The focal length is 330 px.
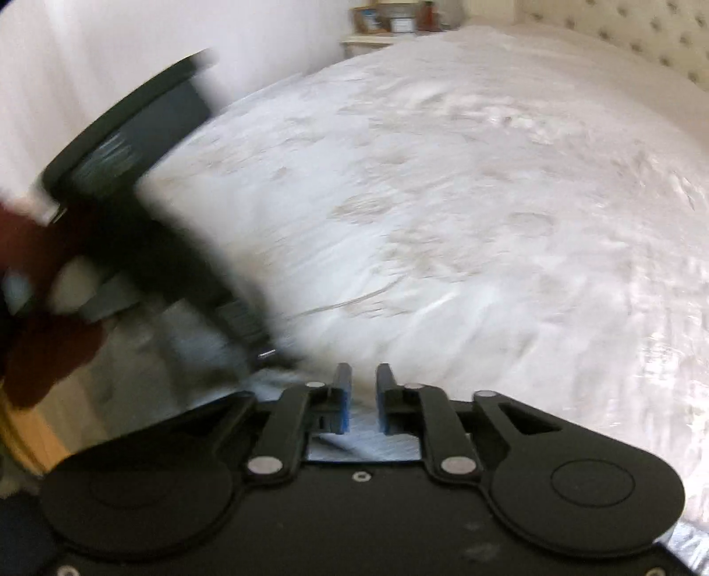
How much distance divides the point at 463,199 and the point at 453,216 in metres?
0.032

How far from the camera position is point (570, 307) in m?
0.233

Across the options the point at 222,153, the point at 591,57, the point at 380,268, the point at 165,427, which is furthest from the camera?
the point at 591,57

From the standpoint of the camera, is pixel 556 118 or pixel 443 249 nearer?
pixel 443 249

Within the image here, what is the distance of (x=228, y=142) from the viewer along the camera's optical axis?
45.4cm

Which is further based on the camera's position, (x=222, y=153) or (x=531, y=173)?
(x=222, y=153)

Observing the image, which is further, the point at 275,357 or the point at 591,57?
the point at 591,57

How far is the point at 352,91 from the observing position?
1.785 ft

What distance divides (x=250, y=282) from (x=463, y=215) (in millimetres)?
210

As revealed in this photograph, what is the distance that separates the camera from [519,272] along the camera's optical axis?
10.21 inches

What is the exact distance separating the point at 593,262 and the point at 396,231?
195 mm

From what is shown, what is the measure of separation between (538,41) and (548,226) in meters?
1.093

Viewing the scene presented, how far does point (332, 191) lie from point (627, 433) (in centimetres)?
35.9

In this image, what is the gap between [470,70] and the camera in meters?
0.608

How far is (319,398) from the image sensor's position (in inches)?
3.85

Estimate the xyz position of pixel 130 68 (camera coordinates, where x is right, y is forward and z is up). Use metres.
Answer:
(-0.849, 0.760, 0.836)

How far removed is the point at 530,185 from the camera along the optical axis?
32.8cm

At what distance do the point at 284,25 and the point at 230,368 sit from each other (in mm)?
1624

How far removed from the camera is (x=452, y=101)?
0.492 meters

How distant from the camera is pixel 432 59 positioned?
66.2 cm

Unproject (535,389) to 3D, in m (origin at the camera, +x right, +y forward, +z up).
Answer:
(0.120, 0.199, -0.065)

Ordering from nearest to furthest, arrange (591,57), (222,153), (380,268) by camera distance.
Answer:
(380,268) → (222,153) → (591,57)

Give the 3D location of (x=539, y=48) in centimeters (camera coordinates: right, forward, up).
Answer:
(57.9, 73.3, 80.8)
